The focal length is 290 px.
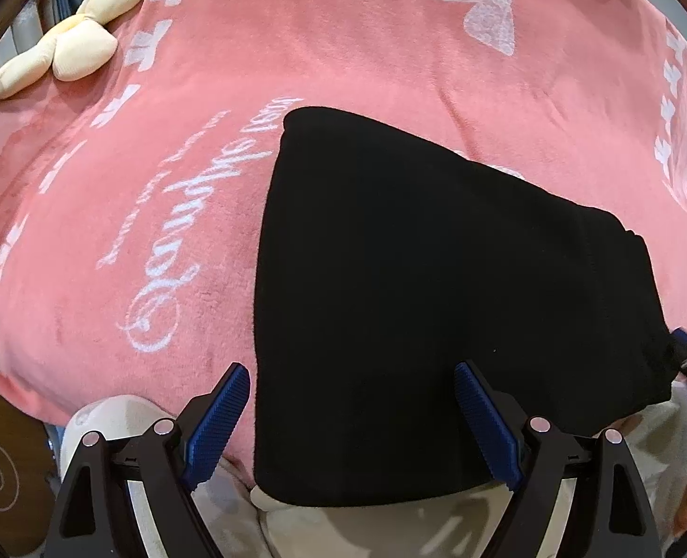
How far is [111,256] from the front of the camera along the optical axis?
183 mm

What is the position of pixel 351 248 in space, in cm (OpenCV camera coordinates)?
(0.4, -1.4, 13.8)

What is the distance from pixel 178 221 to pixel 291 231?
0.111m

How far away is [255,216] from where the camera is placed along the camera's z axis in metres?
0.194

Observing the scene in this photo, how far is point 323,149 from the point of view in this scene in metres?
0.159

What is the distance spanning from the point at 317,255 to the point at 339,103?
253 mm

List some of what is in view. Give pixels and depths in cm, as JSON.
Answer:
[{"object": "black pants", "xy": [445, 302], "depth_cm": 13.1}, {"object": "pink blanket", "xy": [117, 208], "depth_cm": 20.3}]

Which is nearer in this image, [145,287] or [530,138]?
[145,287]

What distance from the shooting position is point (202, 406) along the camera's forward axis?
0.079 m

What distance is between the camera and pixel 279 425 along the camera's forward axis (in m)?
0.108

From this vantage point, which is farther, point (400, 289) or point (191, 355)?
point (191, 355)

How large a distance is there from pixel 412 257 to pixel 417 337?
0.039 meters

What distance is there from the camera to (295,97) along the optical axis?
296 mm

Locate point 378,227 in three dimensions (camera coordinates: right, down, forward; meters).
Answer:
(0.018, -0.026, 0.143)

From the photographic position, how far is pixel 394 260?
0.138 meters

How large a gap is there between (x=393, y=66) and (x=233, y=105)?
0.864ft

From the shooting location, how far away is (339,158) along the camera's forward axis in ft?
0.512

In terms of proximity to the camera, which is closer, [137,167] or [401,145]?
[401,145]
